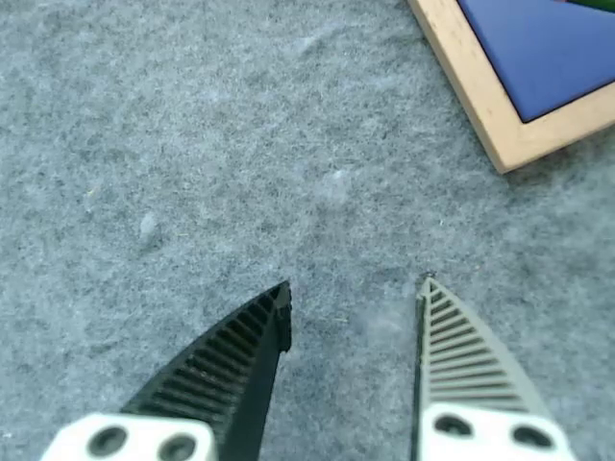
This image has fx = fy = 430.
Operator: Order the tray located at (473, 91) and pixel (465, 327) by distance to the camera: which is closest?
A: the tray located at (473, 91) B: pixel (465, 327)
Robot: B
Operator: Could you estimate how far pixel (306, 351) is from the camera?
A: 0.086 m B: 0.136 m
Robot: B
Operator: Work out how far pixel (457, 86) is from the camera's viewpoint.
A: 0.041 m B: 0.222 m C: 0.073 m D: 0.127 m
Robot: D
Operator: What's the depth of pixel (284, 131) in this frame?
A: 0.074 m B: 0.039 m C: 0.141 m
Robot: C
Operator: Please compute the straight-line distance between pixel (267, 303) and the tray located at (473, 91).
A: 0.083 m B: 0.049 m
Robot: A
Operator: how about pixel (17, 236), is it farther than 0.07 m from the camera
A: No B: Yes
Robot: B
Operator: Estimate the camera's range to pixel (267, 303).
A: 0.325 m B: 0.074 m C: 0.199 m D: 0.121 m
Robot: D
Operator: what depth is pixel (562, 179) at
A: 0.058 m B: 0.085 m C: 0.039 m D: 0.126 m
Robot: D
